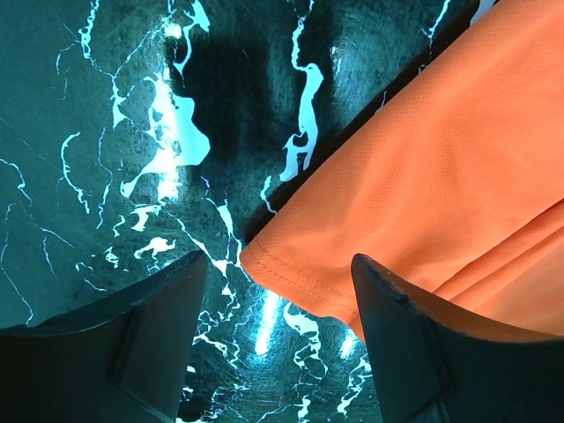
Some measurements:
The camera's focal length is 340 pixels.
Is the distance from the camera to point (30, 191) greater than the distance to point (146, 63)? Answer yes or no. yes
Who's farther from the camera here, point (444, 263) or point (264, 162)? point (444, 263)
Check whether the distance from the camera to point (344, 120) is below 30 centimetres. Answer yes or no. yes
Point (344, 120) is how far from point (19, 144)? 13.6 centimetres
